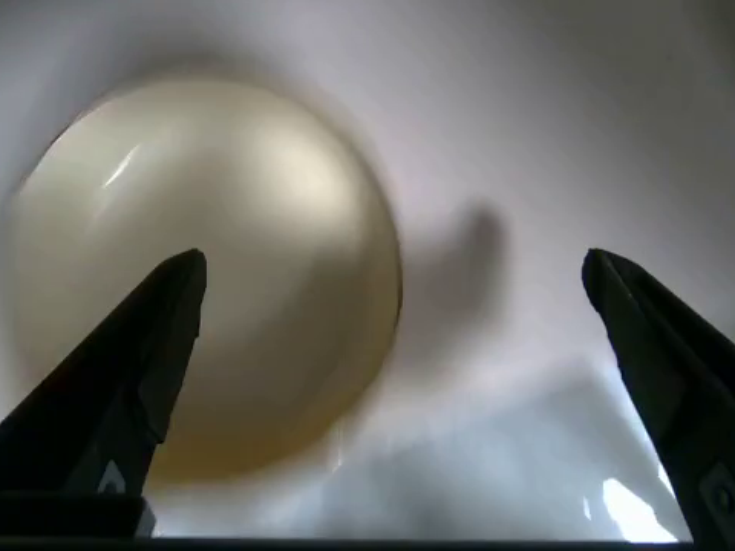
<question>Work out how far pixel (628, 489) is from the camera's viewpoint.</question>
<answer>15.7 centimeters</answer>
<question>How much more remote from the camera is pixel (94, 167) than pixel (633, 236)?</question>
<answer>3.0 centimeters</answer>
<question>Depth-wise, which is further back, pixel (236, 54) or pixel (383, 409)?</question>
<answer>pixel (236, 54)</answer>
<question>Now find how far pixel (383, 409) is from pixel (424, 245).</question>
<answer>6.0 centimeters</answer>
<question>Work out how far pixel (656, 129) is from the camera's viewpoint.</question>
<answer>16.9 centimeters</answer>
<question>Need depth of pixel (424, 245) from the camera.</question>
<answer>18.2 centimeters</answer>
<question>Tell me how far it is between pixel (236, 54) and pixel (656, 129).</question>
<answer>16.7 centimeters</answer>
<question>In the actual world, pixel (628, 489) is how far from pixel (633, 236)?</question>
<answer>8.1 centimeters</answer>
